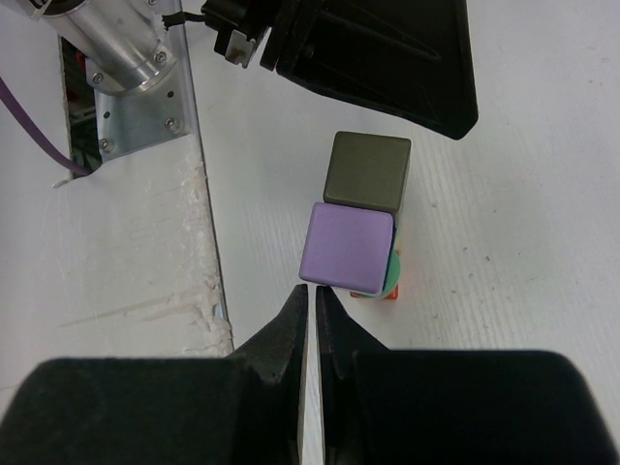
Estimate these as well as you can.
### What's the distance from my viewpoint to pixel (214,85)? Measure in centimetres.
31.7 centimetres from the camera.

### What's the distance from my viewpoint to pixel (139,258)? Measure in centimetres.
29.5 centimetres from the camera.

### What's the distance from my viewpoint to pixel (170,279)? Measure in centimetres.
28.6 centimetres from the camera.

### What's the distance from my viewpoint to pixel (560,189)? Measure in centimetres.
25.3 centimetres from the camera.

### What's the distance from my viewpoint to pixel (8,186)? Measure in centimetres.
33.9 centimetres from the camera.

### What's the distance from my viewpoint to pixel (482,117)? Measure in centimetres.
27.2 centimetres from the camera.

